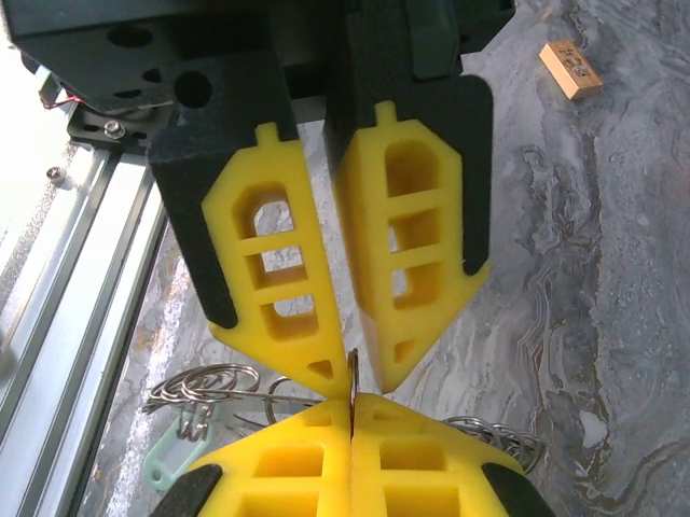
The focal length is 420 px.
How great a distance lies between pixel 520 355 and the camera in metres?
0.279

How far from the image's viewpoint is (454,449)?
0.222ft

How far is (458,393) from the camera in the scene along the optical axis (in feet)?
0.865

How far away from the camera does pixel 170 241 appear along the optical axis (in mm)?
284

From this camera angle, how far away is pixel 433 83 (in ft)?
0.242

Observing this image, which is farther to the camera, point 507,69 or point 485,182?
point 507,69

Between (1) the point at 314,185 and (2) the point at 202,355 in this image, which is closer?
(2) the point at 202,355

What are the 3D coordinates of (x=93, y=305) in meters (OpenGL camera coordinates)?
(-0.158, -0.029, -0.261)

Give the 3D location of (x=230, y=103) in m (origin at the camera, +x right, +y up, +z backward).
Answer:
(-0.020, 0.026, -0.071)

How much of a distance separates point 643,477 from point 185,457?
0.893 ft

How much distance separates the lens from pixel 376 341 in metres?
0.091

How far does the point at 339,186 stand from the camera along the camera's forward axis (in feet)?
0.353

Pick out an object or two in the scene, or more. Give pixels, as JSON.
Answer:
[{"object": "keyring", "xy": [350, 371]}]

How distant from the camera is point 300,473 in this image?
73mm

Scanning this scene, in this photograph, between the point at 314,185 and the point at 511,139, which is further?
the point at 511,139

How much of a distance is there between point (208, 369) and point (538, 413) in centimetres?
20.6

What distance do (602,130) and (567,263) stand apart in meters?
0.150

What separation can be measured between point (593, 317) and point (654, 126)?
21.9 cm
